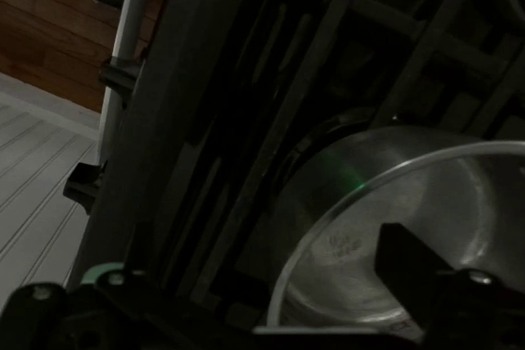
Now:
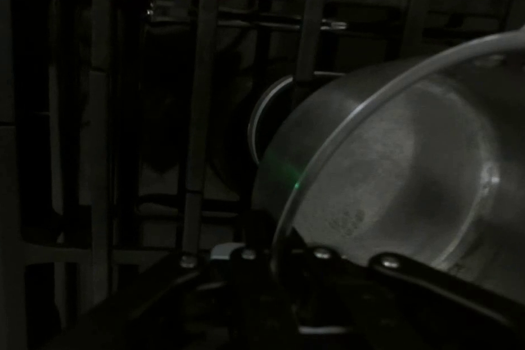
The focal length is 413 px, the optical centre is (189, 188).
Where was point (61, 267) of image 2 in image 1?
[263, 13]
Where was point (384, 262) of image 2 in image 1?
on the gripper
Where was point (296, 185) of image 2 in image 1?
moved
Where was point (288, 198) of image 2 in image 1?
moved
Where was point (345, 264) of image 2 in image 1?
on the gripper
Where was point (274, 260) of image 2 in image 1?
on the gripper
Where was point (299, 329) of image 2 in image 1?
on the gripper
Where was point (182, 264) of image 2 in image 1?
on the gripper
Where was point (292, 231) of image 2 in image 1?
on the gripper
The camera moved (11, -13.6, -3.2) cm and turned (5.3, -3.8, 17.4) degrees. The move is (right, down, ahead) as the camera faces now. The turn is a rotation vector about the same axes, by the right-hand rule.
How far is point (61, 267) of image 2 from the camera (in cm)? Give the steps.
Match in image 1: (263, 13)
Lens distortion: small
With the camera's turn undone = (263, 13) rotated by (-5.3, 3.8, -17.4) degrees = (239, 37)
Shift in y = 37 − 267 = -230 px
Pixels from centre = 37 − 188 = -151 px
Depth = (focal length × move down − pixels from centre × move ahead) / shift = (413 × (-13.6) − (-151) × (-3.2)) / (-230) = (-5616.8 − 483.2) / (-230) = -6100 / (-230) = 26.5 cm
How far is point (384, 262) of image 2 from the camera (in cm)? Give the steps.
Match in image 1: it moves with the camera, so can't triangulate
Depth ≈ 12.0 cm
